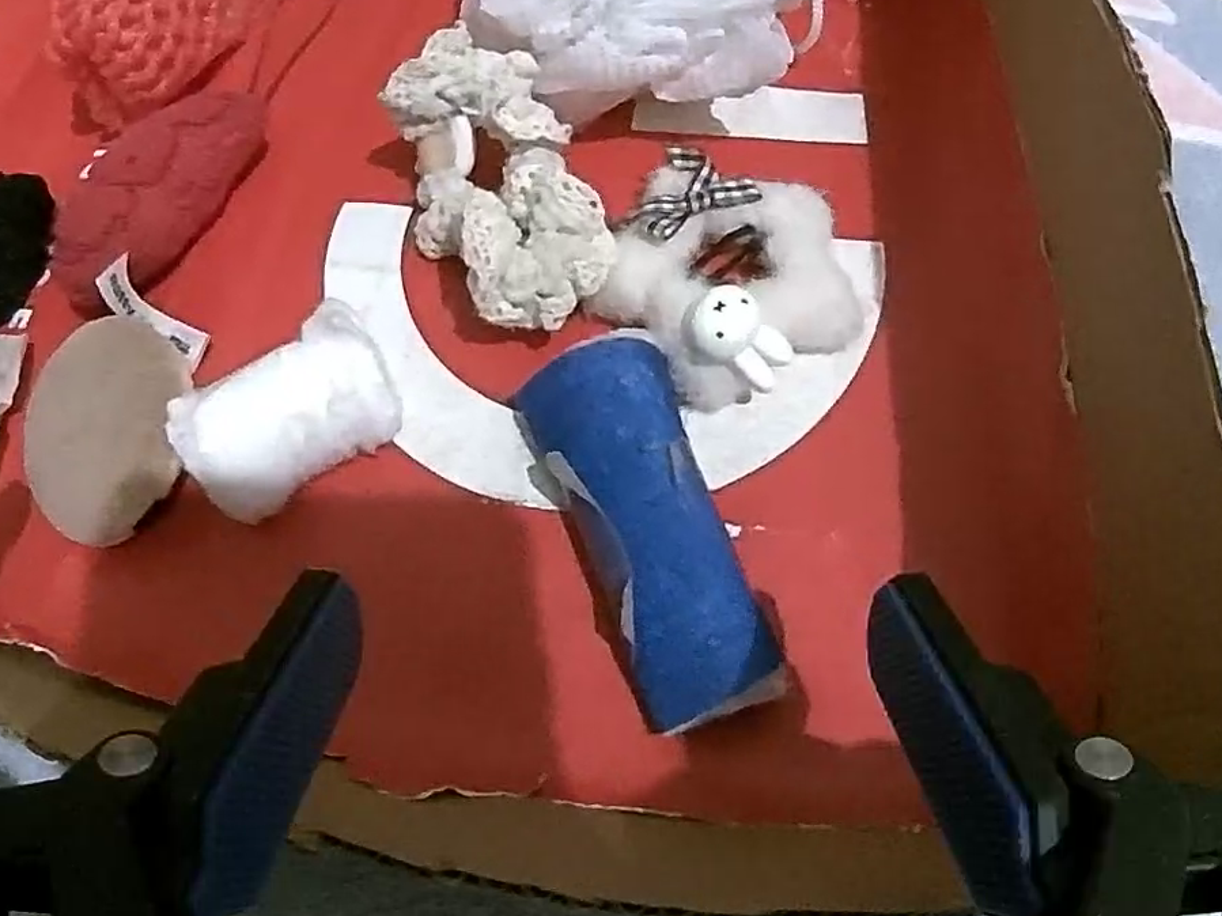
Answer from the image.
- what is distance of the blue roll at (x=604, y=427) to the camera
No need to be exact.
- 16 cm
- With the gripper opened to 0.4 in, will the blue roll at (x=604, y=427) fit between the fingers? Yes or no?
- No
